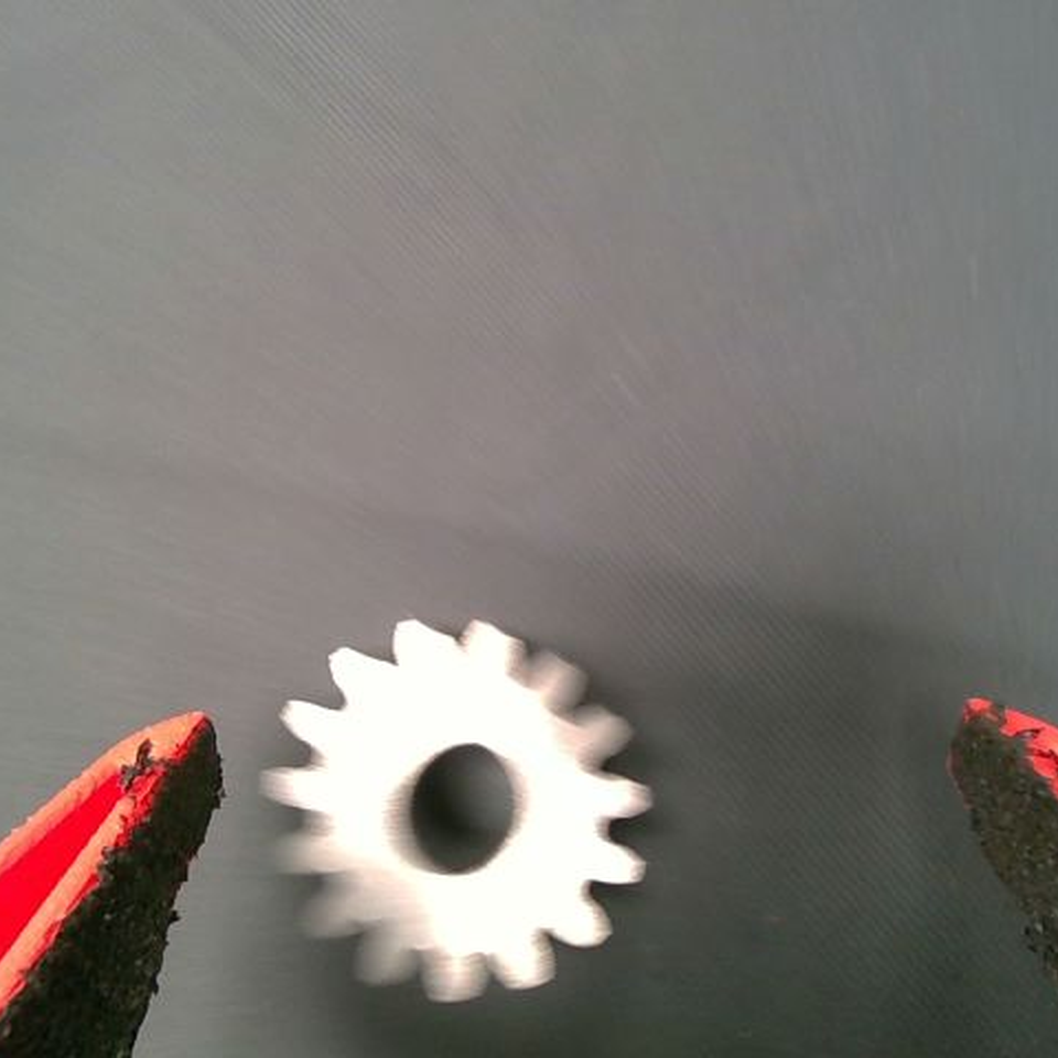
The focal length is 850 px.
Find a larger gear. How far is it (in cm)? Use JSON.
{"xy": [472, 693], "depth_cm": 10.4}
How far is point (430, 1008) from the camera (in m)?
0.118
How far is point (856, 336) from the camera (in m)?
0.126
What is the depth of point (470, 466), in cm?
12.8
